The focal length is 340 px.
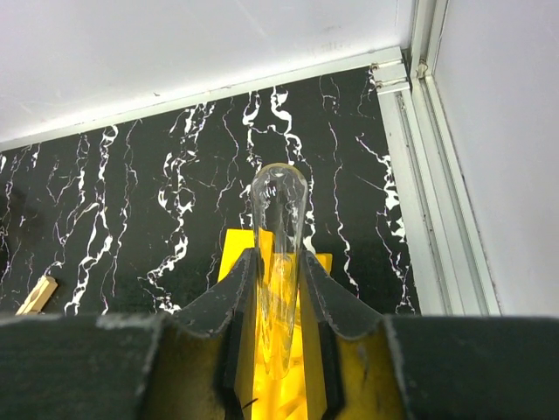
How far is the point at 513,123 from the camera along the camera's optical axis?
27.1 centimetres

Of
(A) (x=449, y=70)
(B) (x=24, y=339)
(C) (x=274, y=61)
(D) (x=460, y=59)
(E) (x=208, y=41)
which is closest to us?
(B) (x=24, y=339)

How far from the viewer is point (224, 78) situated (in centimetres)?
46.8

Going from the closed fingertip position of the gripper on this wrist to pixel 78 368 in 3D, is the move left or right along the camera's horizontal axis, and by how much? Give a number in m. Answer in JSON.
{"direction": "left", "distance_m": 0.017}

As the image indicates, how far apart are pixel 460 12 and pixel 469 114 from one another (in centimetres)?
9.7

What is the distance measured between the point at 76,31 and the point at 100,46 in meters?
0.028

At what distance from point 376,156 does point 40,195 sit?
0.469 meters

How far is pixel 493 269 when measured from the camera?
35.1cm

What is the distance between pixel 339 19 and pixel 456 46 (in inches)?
5.32

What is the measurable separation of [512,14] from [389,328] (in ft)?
0.978

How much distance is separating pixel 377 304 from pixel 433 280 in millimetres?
63

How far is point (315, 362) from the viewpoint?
0.083 m

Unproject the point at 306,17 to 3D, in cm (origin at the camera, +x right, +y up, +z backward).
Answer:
(2.7, 22.9, -39.5)

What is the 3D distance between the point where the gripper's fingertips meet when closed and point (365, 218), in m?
0.225

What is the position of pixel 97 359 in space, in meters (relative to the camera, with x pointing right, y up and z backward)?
(-0.017, -0.013, -0.031)

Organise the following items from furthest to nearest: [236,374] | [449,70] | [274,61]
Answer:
[274,61]
[449,70]
[236,374]

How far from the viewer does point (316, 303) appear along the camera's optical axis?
0.291ft

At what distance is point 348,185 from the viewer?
0.373 meters

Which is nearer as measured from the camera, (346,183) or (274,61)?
(346,183)

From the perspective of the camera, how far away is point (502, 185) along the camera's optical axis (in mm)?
305

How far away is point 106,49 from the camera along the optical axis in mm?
418

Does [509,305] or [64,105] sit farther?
[64,105]

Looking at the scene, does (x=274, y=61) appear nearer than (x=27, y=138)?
Yes

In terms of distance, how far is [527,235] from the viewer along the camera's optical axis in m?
0.274

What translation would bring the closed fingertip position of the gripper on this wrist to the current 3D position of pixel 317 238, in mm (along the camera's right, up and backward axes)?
(38, -7, -212)

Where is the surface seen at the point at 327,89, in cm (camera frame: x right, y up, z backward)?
(5.6, 15.4, -42.5)

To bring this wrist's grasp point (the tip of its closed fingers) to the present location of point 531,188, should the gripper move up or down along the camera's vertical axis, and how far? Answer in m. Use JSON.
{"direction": "up", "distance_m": 0.039}
